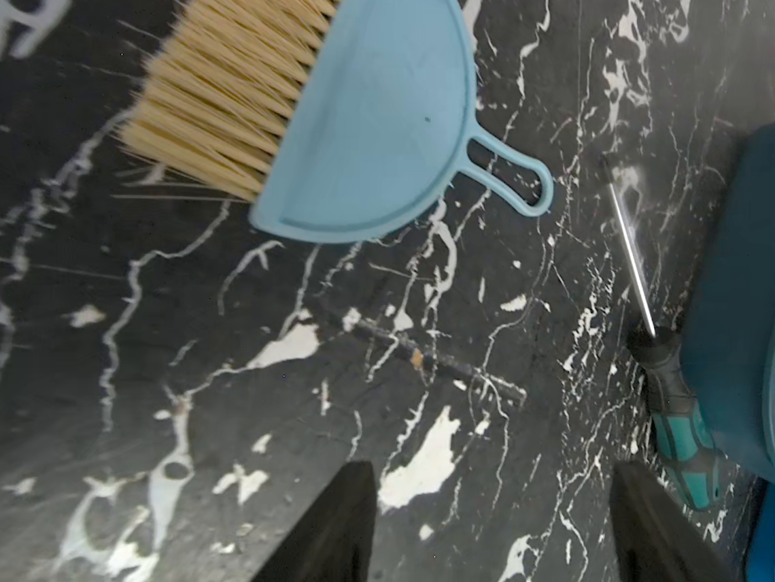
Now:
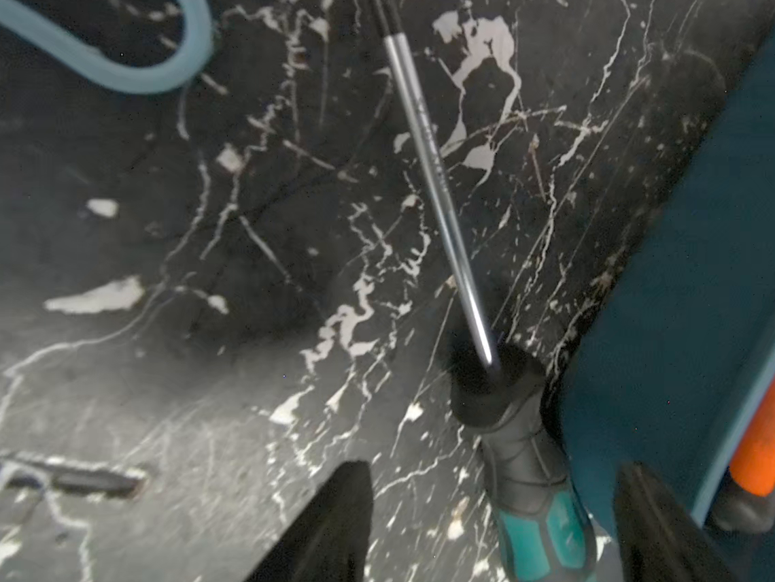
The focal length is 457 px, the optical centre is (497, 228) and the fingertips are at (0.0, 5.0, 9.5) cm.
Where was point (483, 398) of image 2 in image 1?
[652, 348]
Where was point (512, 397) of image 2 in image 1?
[668, 347]
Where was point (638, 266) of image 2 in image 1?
[701, 285]
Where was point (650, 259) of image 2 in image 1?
[707, 280]
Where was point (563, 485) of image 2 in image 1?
[697, 400]
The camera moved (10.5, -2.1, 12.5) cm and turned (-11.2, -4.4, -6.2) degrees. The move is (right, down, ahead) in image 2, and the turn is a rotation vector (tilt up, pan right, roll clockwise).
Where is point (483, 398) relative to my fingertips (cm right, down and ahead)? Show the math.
Match in image 1: (652, 348)
Lens distortion: small
Corrected for the turn = (652, 348) rotated by (11.2, 4.4, 6.2) degrees = (677, 276)
Disparity in x = 677 − 483 = 194 px
Pixels from centre = 677 − 497 = 180 px
Depth = (focal length × move right − pixels from centre × move ahead) ÷ disparity = (457 × 10.5 − 180 × 12.5) ÷ 194 = (4798.5 − 2250) ÷ 194 = 2548.5 ÷ 194 = 13.1 cm
Right of the camera ≈ -0.4 cm
Down from the camera ≈ 4.5 cm
Offset = (right, down, depth) − fingertips = (-0.4, 4.5, 13.1) − (0.0, 5.0, 9.5) = (-0.4, -0.5, 3.6) cm
Would closing now pinch that exact spot? no
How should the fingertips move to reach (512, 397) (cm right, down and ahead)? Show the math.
Match in image 1: (668, 347)
Lens distortion: small
Corrected for the turn = (668, 347) rotated by (11.2, 4.4, 6.2) degrees = (693, 277)
Disparity in x = 693 − 512 = 181 px
Pixels from centre = 693 − 497 = 196 px
Depth = (focal length × move right − pixels from centre × move ahead) ÷ disparity = (457 × 10.5 − 196 × 12.5) ÷ 181 = (4798.5 − 2450) ÷ 181 = 2348.5 ÷ 181 = 13.0 cm
Right of the camera ≈ 0.4 cm
Down from the camera ≈ 4.5 cm
Offset = (right, down, depth) − fingertips = (0.4, 4.5, 13.0) − (0.0, 5.0, 9.5) = (0.4, -0.5, 3.5) cm
Would closing now pinch that exact spot? no
